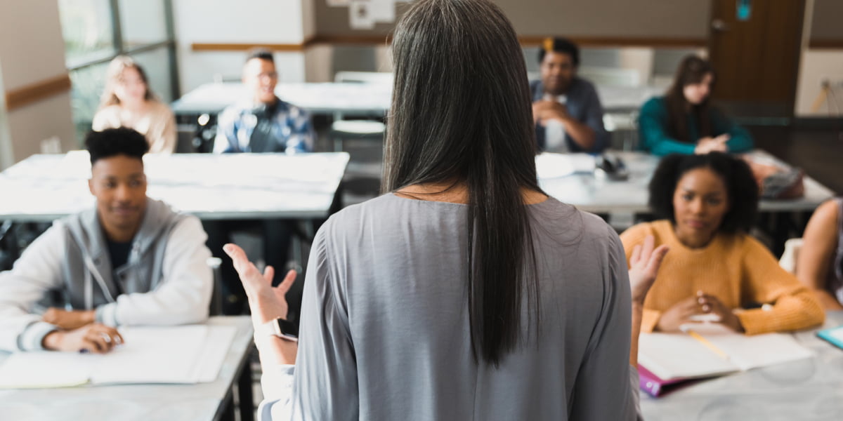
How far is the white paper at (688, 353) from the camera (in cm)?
169.0
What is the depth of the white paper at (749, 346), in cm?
177.3
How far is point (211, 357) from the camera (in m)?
1.699
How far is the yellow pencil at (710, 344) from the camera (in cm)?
176.9
